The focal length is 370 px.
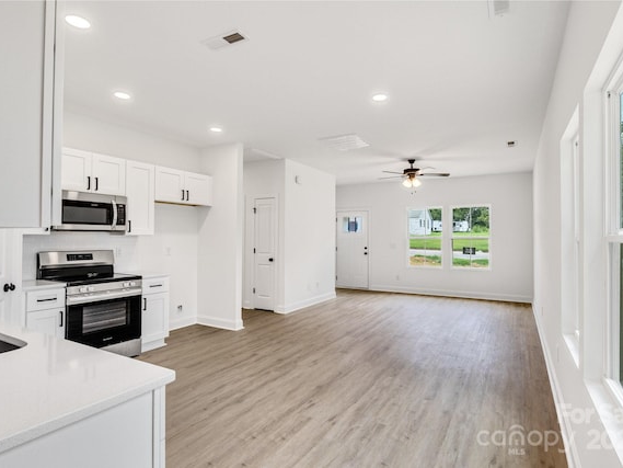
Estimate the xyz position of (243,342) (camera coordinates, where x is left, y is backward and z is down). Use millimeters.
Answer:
(833, -4532, 1335)

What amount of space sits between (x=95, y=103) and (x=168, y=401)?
296 centimetres

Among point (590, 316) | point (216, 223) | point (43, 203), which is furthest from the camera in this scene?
point (216, 223)

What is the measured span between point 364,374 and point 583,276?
219 centimetres

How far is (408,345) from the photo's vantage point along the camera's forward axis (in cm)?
442

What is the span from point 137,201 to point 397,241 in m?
6.05

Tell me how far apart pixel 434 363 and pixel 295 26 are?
11.0 ft

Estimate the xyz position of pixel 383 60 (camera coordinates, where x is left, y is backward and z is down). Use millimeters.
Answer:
(-556, -2796, -1327)

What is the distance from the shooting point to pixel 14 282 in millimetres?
3027

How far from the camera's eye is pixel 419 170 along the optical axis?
6.82 m

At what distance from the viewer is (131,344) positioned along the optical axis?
4.00m

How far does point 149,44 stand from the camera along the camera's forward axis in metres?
2.61

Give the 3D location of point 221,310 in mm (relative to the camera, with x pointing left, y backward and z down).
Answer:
(1279, -5265, 1095)

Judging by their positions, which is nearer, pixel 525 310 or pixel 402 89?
pixel 402 89

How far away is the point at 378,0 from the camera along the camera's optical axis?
210 centimetres

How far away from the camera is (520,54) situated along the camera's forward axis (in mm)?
2664

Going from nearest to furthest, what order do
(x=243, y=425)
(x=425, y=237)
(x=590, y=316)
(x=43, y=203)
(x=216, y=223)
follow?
(x=43, y=203)
(x=590, y=316)
(x=243, y=425)
(x=216, y=223)
(x=425, y=237)

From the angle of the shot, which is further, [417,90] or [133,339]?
[133,339]

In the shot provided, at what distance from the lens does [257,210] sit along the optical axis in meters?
6.52

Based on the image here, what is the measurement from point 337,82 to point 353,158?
2.99 metres

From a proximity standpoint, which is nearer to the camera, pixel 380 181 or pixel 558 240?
pixel 558 240

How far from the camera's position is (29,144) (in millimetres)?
1092

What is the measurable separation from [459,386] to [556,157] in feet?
6.83
